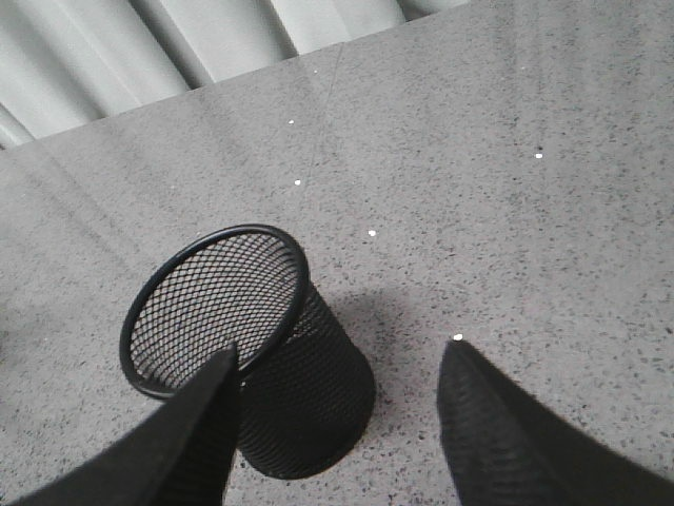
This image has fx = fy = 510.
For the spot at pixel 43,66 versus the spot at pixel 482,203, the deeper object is the spot at pixel 43,66.
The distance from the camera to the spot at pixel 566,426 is 7.8 cm.
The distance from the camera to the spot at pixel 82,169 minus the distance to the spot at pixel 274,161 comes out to 15.0 cm.
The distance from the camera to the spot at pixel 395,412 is 26.1 cm.
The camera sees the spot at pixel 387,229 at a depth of 35.3 cm.
